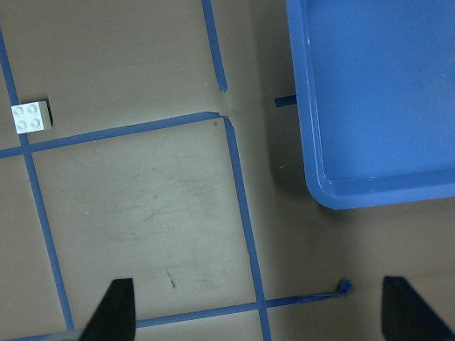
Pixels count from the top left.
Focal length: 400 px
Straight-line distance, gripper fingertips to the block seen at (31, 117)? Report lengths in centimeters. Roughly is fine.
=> 40 cm
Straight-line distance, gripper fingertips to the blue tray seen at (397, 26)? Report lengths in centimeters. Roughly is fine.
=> 38 cm
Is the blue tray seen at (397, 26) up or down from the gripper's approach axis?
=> up
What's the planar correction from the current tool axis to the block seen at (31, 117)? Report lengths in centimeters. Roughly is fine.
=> 24 cm left / 5 cm up
